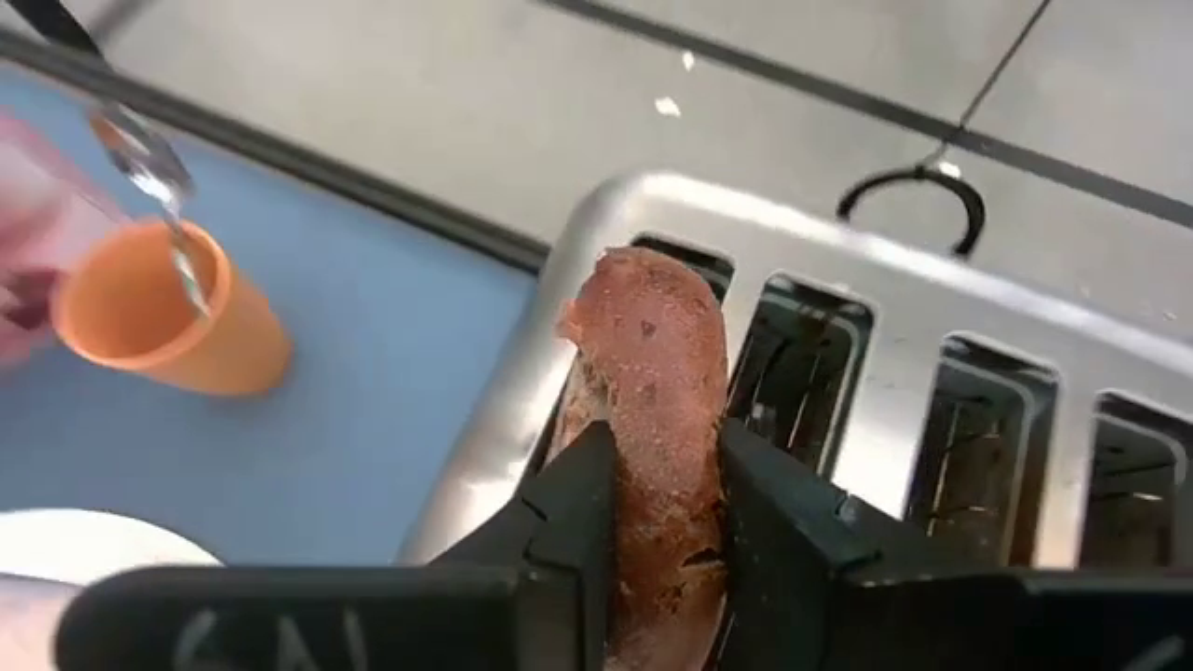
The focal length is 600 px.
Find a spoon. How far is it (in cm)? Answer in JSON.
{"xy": [142, 157], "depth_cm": 27.1}
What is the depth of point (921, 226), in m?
1.367
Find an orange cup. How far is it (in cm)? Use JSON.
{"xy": [131, 325], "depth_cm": 30.8}
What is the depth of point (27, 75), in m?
0.443
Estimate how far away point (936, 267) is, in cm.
19.3
